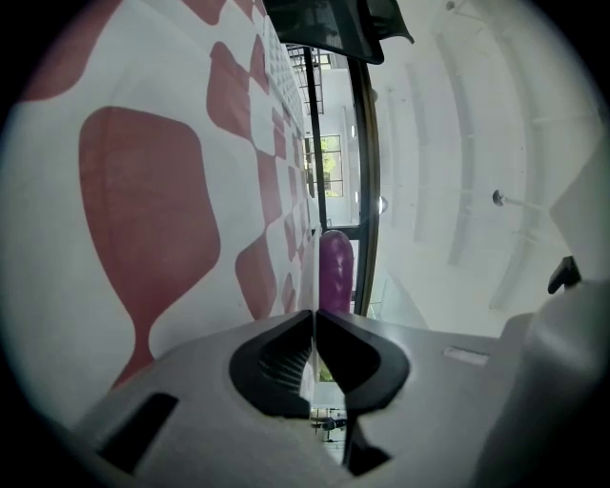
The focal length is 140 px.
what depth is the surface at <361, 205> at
55.6 cm.
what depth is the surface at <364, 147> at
46.5 cm.
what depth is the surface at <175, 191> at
6.2 cm.
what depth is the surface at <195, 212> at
7.7 cm.
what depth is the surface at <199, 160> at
7.7 cm.
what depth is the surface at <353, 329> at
7.5 cm.
